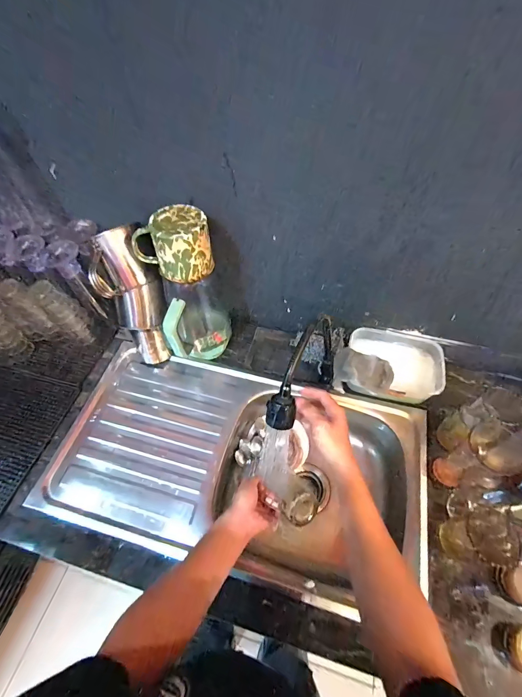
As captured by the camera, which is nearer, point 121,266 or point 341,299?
point 121,266

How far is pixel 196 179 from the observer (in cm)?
58.9

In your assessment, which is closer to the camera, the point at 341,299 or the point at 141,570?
the point at 141,570

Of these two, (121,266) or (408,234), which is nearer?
(408,234)

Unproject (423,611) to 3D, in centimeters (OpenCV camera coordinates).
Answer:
(17.6, 28.6, 34.7)

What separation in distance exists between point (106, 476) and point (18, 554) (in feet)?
2.781

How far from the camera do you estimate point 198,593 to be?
420mm

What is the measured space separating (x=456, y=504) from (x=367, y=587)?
0.304m

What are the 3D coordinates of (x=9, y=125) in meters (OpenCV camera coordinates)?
(-0.456, -0.404, 0.573)

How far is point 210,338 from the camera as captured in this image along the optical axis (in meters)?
0.738

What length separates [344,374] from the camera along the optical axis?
692 mm

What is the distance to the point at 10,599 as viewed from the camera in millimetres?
1120

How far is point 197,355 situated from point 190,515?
0.338m

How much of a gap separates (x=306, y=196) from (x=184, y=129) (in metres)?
0.229

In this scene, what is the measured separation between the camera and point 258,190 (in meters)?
0.565

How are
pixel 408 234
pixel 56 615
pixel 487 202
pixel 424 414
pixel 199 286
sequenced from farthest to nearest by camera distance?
pixel 56 615, pixel 424 414, pixel 199 286, pixel 408 234, pixel 487 202

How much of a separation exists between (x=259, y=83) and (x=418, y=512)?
76.4cm

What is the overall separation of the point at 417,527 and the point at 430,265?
0.481m

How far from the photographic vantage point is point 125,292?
0.657 meters

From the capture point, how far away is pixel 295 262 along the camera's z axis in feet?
2.211

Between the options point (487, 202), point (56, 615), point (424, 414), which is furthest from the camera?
point (56, 615)

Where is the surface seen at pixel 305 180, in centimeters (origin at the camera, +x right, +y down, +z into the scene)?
(7.5, -28.2, 53.5)

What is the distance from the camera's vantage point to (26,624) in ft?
3.911
